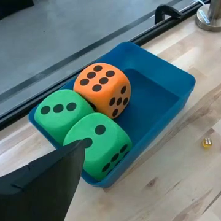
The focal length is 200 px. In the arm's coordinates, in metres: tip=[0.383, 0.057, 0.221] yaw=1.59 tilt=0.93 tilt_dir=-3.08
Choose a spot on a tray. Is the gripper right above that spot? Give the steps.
Tray: at (150, 98)
Going straight down, the gripper lands at: (152, 208)
Error right in the image ~ 0.004 m
Error up in the image ~ 0.213 m
Image right, in the arm's axes = (cos(yaw), sin(yaw)) = (cos(1.59), sin(1.59)) = (-0.019, 1.000)
Image up, in the arm's axes = (-sin(yaw), cos(yaw)) = (-1.000, -0.019)
Move = error right * image right + error up * image up = 0.004 * (-0.019, 1.000) + 0.213 * (-1.000, -0.019) = (-0.213, 0.000) m
Goal = tip + move = (0.383, 0.057) + (-0.213, 0.000) = (0.170, 0.057) m
Distance to move = sqrt((-0.213)**2 + 0.000**2) = 0.213 m
Lined up (within 0.02 m)? 0.213 >= 0.02, so no
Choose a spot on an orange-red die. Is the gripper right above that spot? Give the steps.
Orange-red die: at (102, 89)
Going straight down, the gripper lands at: (152, 208)
Error right in the image ~ -0.078 m
Error up in the image ~ 0.173 m
Image right, in the arm's axes = (cos(yaw), sin(yaw)) = (cos(1.59), sin(1.59)) = (-0.019, 1.000)
Image up, in the arm's axes = (-sin(yaw), cos(yaw)) = (-1.000, -0.019)
Move = error right * image right + error up * image up = -0.078 * (-0.019, 1.000) + 0.173 * (-1.000, -0.019) = (-0.172, -0.081) m
Goal = tip + move = (0.383, 0.057) + (-0.172, -0.081) = (0.211, -0.024) m
Distance to move = sqrt((-0.172)**2 + (-0.081)**2) = 0.190 m
Lined up (within 0.02 m)? 0.190 >= 0.02, so no
